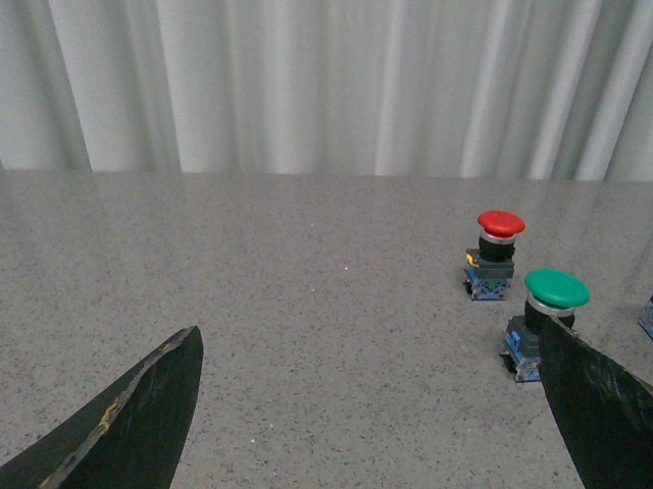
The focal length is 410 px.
Operator: Compare the depth of the surface at column 318, row 396 and the surface at column 245, row 99. Which is farther?
Robot: The surface at column 245, row 99.
Operator: Is the surface at column 168, row 296 more remote from the camera than the surface at column 510, row 116?
Robot: No.
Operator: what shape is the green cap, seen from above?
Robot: round, like a disc
Operator: Looking at this photo, what's the depth of the surface at column 479, row 352? (in meters)
Robot: 0.314 meters.
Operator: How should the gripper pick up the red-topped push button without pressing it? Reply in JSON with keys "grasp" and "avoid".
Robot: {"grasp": "close the jaws on opposite sides of the body below the cap", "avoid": "pushing down on the red cap"}
Operator: What is the range offset of the red button at column 493, row 253 behind the green button at column 551, row 307? (in meters)
Robot: 0.092 meters.
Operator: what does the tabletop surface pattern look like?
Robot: It's grey with fine speckles all over.
